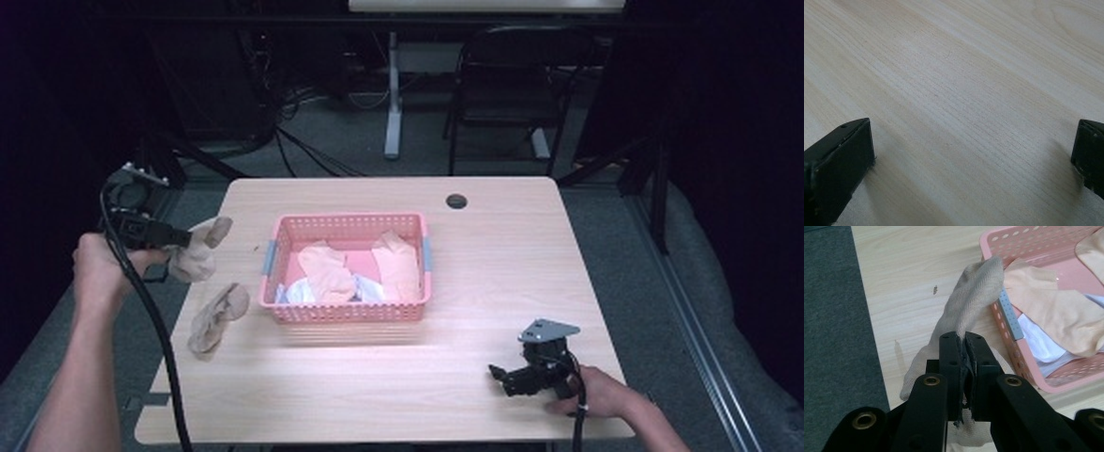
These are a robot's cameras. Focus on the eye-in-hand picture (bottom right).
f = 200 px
Input: Camera-to-point at <921, 325> range?
Output: 316 mm
Input: Judging from the image, how far is the point at <1088, 348> from the point at <861, 246>?
Output: 394 mm
Input: The point at <861, 246> and the point at <837, 315>: which of them is farther from the lens?
Output: the point at <837, 315>
